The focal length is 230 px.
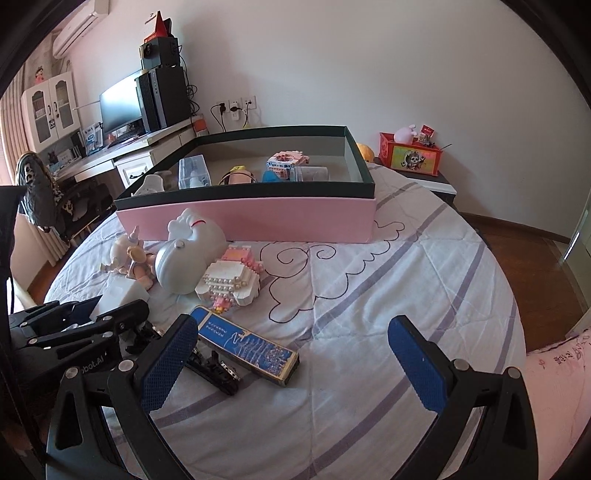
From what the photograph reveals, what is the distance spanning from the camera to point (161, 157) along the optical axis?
36.64 inches

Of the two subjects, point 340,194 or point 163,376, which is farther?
point 340,194

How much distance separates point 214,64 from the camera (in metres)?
0.957

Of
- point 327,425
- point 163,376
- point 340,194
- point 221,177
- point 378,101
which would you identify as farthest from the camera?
point 378,101

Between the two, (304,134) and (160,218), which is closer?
(160,218)

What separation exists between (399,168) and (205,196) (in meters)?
1.164

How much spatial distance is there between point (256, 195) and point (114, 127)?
1.797 m

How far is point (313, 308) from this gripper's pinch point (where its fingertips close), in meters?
0.030

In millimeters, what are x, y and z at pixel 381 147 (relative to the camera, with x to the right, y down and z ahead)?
(524, -610, 1141)

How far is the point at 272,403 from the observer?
0.108 meters

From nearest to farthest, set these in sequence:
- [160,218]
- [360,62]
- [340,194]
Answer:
[340,194], [160,218], [360,62]

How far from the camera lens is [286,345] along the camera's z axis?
136mm

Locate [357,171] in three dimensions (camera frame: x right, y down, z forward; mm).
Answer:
(76, -94, 243)

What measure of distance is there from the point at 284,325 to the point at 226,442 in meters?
0.086

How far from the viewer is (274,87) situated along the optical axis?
104.9 centimetres

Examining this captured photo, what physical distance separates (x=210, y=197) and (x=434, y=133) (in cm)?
144.2

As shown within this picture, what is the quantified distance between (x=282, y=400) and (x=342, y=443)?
0.043 m

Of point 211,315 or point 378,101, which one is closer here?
point 211,315

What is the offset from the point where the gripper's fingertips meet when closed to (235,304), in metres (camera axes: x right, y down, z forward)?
(-0.040, 0.000, 0.025)

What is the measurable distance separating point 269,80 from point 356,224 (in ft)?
4.200

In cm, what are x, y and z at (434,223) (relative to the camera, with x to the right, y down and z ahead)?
(15.7, -3.3, 21.3)

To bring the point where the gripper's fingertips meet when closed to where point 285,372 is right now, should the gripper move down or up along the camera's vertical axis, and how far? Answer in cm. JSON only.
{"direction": "down", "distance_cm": 2.9}

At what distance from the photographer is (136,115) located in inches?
41.32

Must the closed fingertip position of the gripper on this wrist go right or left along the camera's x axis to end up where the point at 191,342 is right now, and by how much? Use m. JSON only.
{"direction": "left", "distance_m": 0.049}

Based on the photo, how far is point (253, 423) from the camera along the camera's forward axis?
9.9 centimetres

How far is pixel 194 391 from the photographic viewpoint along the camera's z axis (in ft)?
0.368

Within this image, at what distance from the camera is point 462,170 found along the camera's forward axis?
113.6 cm
